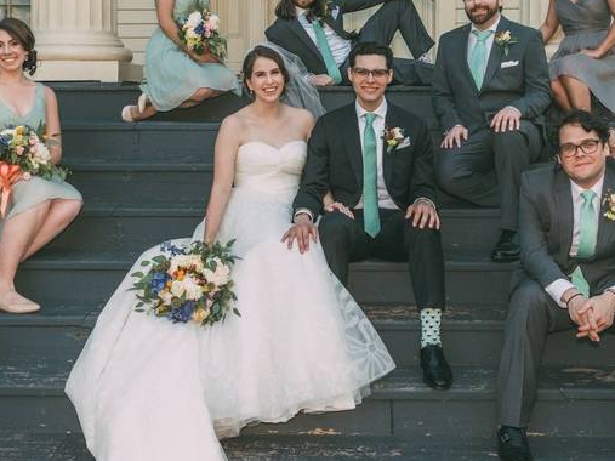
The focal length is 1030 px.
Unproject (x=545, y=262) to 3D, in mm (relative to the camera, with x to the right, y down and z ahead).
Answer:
(908, 122, 3950)

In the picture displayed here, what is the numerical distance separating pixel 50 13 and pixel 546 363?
12.5 feet

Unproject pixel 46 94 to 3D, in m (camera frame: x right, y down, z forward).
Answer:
(-1.31, -0.69, 5.13)

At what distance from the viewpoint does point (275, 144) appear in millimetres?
4759

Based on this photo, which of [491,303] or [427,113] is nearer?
[491,303]

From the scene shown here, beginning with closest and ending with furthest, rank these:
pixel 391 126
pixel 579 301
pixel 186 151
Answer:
1. pixel 579 301
2. pixel 391 126
3. pixel 186 151

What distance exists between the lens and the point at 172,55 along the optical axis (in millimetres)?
6127

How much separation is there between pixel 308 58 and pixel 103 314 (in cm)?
303

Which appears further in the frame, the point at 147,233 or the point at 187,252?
the point at 147,233

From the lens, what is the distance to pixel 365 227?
4542 mm

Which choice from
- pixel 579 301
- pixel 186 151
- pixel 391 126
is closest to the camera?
pixel 579 301

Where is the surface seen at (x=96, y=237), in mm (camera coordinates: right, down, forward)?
(-1059, 33, 5164)

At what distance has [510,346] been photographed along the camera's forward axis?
12.6 ft

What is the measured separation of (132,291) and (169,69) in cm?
228

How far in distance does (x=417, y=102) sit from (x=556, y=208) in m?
2.17

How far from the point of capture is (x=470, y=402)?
4023 mm

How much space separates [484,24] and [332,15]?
183cm

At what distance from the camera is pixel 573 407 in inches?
157

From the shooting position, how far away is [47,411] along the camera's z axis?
4089mm

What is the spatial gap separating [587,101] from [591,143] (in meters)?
1.84

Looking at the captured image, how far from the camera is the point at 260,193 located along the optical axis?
4.70m

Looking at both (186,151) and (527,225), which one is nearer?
(527,225)

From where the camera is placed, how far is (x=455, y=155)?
5.02 meters
